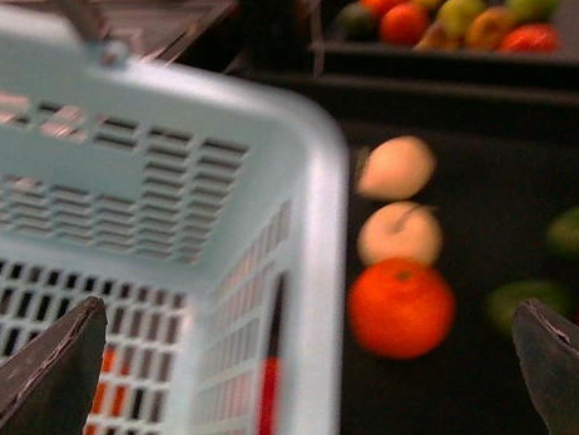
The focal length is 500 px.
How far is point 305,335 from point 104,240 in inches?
8.10

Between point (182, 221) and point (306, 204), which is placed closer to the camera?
point (306, 204)

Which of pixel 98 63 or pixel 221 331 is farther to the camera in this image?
pixel 221 331

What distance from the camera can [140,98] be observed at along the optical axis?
241 millimetres

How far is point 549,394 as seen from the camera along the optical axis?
0.091m

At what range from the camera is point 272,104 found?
249 mm

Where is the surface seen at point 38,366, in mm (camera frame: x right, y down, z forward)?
(-39, 23, 75)

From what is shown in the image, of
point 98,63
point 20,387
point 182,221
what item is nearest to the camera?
point 20,387

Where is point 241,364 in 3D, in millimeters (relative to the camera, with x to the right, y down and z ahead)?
(-27, 82, 280)

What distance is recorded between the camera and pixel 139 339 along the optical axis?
1.179 feet

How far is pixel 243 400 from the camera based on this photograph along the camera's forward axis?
0.861 ft

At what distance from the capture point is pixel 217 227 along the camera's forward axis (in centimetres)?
33.2

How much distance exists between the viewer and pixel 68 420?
3.28 inches

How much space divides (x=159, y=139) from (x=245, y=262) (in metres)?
0.095

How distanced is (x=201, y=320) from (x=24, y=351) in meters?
0.296

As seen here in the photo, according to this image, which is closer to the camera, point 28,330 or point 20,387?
point 20,387

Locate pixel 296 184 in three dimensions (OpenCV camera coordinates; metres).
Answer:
(0.003, -0.016, 0.250)

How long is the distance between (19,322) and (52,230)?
72 millimetres

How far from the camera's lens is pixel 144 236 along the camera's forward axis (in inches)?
13.68

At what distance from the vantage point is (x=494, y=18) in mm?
922

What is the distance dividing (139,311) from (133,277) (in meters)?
0.032

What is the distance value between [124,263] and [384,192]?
1.305 feet

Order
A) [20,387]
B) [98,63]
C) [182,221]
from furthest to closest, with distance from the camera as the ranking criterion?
[182,221]
[98,63]
[20,387]
